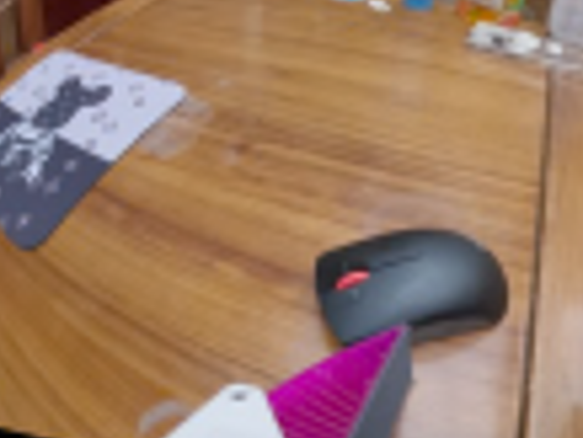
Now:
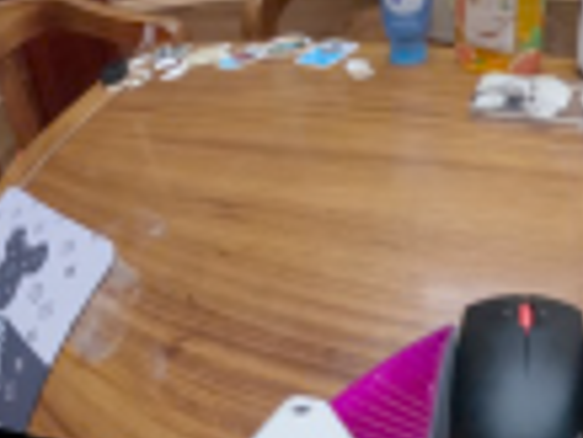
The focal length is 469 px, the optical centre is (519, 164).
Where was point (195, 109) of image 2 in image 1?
[244, 13]
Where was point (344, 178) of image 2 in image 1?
[375, 68]
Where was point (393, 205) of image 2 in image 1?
[410, 86]
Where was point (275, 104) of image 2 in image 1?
[314, 18]
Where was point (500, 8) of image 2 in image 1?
out of view
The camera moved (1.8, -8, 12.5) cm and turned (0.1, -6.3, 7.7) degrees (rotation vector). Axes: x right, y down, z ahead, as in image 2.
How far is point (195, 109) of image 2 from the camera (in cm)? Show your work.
Same point in image 1: (244, 13)
Lens distortion: too large to triangulate
Depth by eye ~ 35.4 cm
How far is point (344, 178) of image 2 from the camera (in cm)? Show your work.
Same point in image 1: (375, 68)
Lens distortion: too large to triangulate
Depth by eye ~ 29.1 cm
